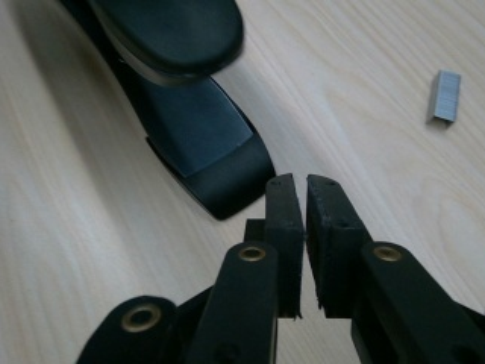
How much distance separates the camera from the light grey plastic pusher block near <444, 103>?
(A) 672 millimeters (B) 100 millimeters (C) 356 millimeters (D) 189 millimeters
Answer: (D)
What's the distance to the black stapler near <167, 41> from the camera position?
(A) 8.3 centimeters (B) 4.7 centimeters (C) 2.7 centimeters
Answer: (A)
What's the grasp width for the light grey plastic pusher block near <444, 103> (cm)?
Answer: 1.4 centimeters
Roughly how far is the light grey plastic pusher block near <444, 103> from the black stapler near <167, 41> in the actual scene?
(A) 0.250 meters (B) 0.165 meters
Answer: (B)
